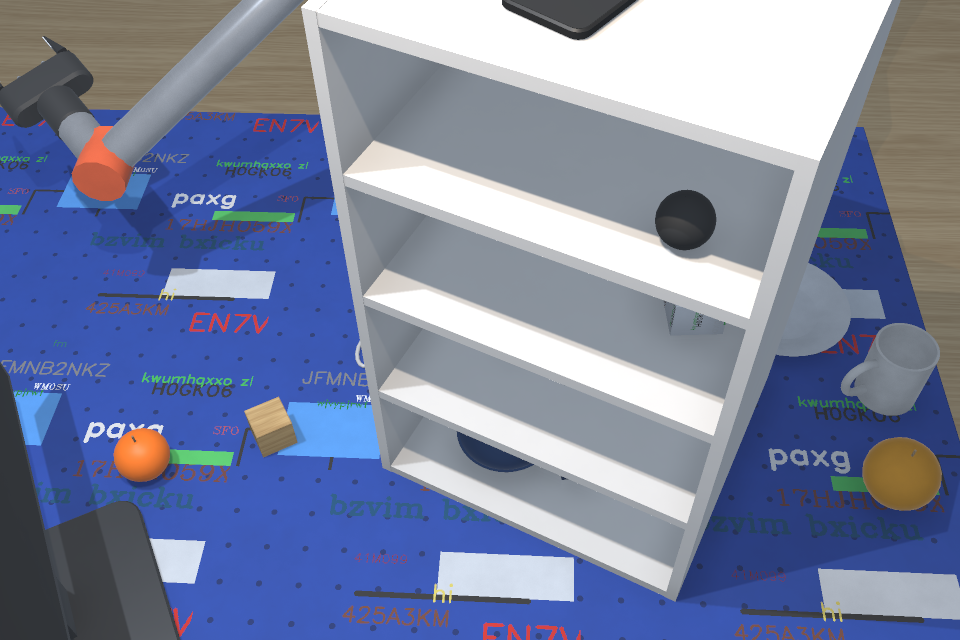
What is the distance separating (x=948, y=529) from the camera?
1046mm

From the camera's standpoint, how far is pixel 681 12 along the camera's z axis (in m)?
0.644

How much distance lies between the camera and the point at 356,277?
85.5cm

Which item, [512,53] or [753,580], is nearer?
[512,53]

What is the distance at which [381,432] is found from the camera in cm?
104.5

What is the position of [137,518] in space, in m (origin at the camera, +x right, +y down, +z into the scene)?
(-0.373, 0.216, 1.059)

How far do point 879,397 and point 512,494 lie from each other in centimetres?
44.2

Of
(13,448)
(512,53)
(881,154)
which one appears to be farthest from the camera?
(881,154)

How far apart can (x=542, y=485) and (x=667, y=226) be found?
471 millimetres

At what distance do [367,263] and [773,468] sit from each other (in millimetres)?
538

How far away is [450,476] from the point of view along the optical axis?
1084 mm

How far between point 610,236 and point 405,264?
0.246 m

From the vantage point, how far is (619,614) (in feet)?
3.251

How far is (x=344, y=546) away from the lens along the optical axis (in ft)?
3.427

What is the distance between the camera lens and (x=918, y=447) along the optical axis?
3.380ft

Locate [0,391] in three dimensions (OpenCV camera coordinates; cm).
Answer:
(-49.8, 7.4, 101.1)

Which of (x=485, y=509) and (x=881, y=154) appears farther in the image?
(x=881, y=154)
